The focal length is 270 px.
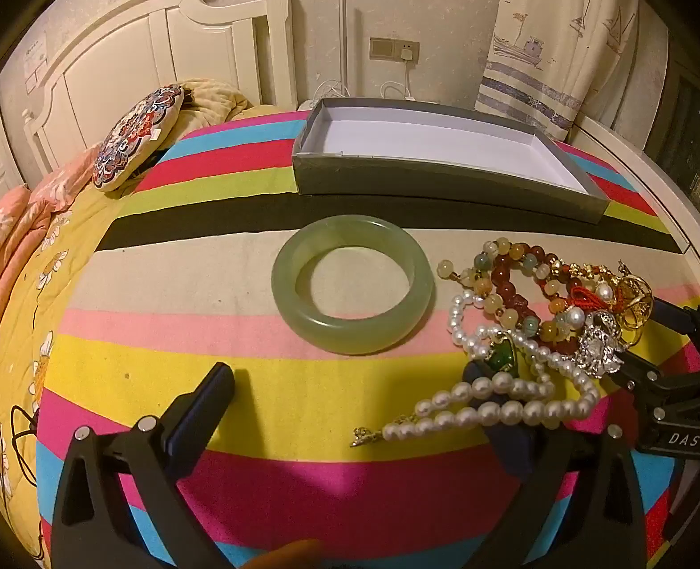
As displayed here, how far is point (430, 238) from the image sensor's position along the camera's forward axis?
0.547 feet

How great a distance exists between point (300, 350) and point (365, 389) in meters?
0.035

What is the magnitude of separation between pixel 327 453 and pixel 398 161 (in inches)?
6.77

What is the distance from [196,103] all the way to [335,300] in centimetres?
89.4

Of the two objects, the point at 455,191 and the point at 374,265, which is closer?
the point at 374,265

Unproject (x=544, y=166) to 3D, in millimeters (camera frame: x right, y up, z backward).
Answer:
(241, 147, -254)

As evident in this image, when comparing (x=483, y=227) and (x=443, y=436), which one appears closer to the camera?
(x=443, y=436)

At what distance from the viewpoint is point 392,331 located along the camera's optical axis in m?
0.117

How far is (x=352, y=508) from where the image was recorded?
8.1cm

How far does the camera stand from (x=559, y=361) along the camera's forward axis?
0.101 meters

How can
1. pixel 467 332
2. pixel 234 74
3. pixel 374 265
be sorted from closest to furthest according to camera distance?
pixel 467 332
pixel 374 265
pixel 234 74

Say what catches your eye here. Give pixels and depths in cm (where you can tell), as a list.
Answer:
- grey box (443, 169): 17.1 cm
- patterned round cushion (136, 138): 45.5 cm
- pearl necklace (492, 408)
- green jade bangle (353, 286)

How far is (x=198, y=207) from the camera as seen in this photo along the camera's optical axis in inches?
7.67

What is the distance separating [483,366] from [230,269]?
14.4 centimetres

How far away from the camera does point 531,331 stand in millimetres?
108

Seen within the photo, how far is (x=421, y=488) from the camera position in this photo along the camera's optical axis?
85 millimetres

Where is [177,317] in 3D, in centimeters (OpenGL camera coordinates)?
(-9.8, -1.8, -13.3)

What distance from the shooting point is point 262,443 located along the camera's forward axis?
97 millimetres
